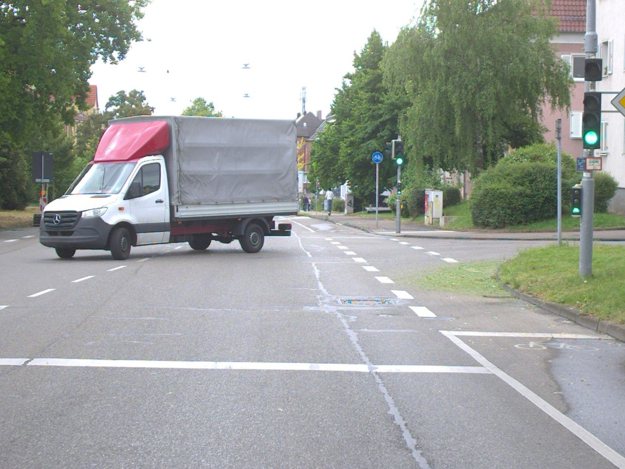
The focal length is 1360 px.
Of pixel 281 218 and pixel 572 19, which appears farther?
pixel 572 19

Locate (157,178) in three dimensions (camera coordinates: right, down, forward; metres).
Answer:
(-3.51, -1.26, 30.74)

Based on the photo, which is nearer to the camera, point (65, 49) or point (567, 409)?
point (567, 409)

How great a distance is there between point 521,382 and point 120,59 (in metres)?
41.6

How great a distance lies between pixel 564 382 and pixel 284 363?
8.46 feet

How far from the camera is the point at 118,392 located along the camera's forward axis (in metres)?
10.7

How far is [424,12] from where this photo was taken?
57.3m

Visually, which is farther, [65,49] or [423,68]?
[423,68]

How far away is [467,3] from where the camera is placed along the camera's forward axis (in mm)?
52606

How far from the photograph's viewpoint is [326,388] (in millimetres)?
11127

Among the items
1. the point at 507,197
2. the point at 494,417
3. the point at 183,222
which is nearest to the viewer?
the point at 494,417

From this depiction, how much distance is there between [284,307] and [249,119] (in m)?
14.1

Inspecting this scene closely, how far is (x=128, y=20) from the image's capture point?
51687mm

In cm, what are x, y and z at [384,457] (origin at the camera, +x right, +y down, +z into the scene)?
(44, 135, 829)

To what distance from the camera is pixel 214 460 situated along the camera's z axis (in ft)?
26.4

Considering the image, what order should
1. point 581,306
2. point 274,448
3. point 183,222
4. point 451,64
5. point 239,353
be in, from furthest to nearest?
point 451,64
point 183,222
point 581,306
point 239,353
point 274,448

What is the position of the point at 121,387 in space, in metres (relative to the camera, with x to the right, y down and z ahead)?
(-1.53, 1.22, 10.94)

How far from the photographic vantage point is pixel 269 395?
1070cm

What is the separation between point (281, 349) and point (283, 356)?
730 mm

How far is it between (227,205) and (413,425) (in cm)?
2239

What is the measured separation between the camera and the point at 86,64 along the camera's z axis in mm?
55149

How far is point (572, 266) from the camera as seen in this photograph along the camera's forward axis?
79.4 ft

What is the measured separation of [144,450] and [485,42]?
155 feet
